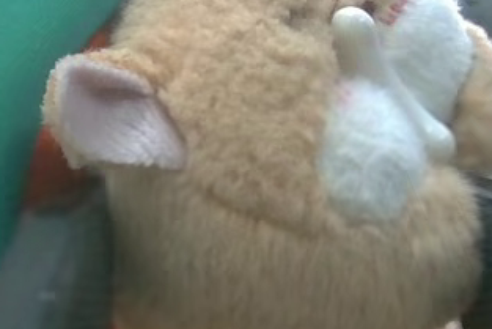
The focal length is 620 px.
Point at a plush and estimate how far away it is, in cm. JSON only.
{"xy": [285, 191], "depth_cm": 7.9}
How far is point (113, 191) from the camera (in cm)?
8.5
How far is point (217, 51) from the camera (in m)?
0.08
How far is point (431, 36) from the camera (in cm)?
9.5
